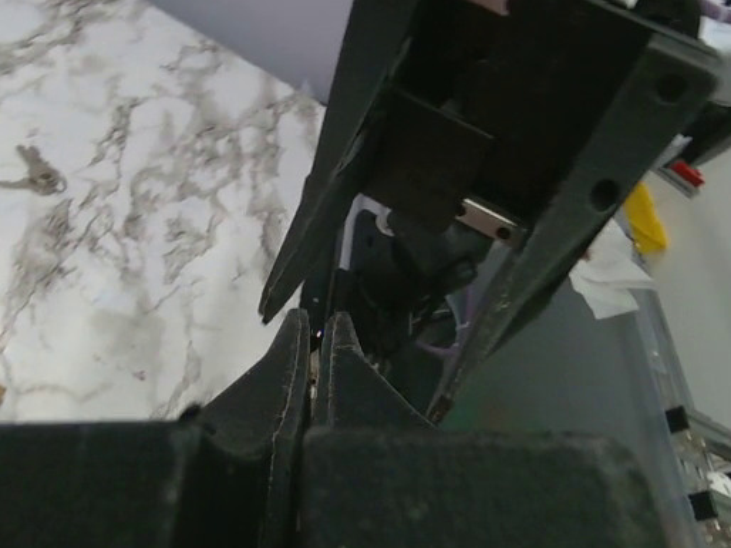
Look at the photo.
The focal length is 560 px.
Input: please estimate depth for the spot at pixel 531,121
(in centimetres) Reply in plain English.
Output: Roughly 17.2 centimeters.
Input: Work out which of the spot at pixel 711,531 and the spot at pixel 717,147 is closer to the camera. Reply in plain English.
Output: The nearer one is the spot at pixel 717,147.
Input: What distance separates the spot at pixel 598,104 from the camera in centimetres? Reply in plain English.
Output: I'd estimate 16.0 centimeters.
Input: the depth at the spot at pixel 20,221 in centimetres? Reply in plain English.
Output: I'd estimate 39.3 centimeters.
Input: Distance between the spot at pixel 711,531 and the spot at pixel 418,177 please
(in centimetres) Reply in plain English.
Output: I'd say 69.4 centimeters.
